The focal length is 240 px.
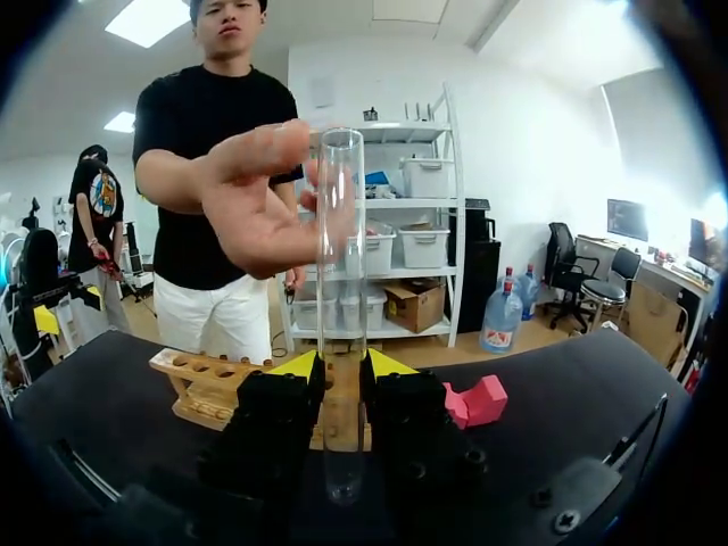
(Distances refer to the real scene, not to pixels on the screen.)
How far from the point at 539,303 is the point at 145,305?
15.589 feet

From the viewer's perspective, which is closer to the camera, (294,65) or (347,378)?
(347,378)

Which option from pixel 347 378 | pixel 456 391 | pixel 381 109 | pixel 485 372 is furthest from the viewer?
pixel 381 109

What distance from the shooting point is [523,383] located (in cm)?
22.8

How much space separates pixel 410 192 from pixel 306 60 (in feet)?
5.085

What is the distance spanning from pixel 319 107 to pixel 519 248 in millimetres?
2078

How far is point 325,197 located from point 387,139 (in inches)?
67.27

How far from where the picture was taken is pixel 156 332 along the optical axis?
1808 mm

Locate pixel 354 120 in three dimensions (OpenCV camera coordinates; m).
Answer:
(0.043, -1.135, 1.639)

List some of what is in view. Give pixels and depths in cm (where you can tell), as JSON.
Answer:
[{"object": "rack", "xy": [198, 386]}, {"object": "small pink block", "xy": [478, 400], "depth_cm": 19.7}, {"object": "clear glass test tube", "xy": [339, 283]}]

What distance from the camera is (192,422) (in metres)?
0.194

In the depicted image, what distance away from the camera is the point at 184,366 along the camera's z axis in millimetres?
186

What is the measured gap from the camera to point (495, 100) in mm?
1414

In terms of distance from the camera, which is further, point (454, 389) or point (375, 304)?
point (375, 304)

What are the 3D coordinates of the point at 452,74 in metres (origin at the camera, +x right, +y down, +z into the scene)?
(0.876, -1.618, 1.416)

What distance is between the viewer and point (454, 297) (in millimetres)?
1432

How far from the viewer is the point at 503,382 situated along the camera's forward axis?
243 millimetres

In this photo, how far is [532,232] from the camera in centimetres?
167.2
